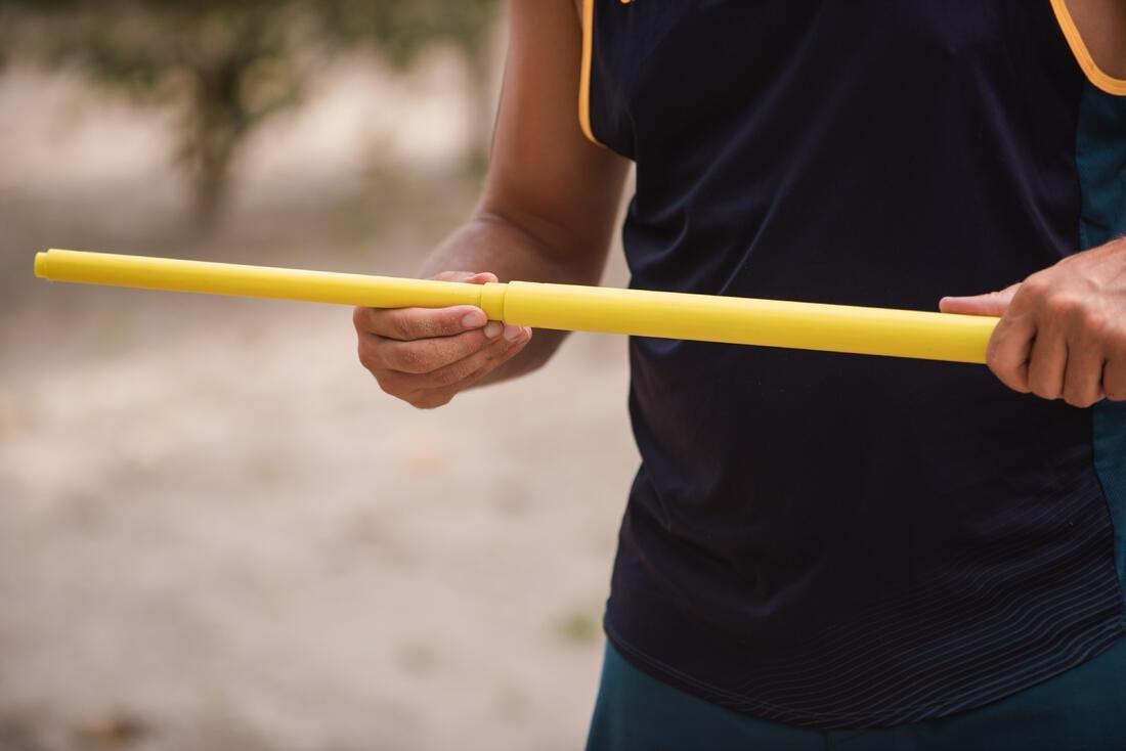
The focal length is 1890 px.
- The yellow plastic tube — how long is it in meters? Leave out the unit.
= 0.62
